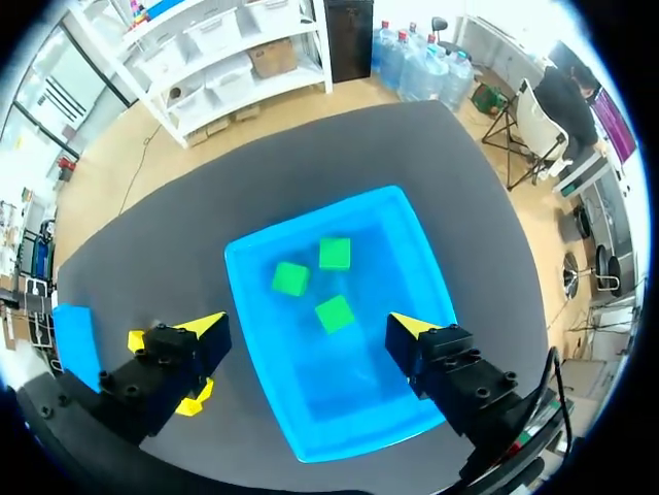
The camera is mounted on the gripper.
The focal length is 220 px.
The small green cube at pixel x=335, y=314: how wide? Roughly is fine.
0.03 meters.
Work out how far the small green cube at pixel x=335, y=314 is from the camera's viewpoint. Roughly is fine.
0.19 meters.
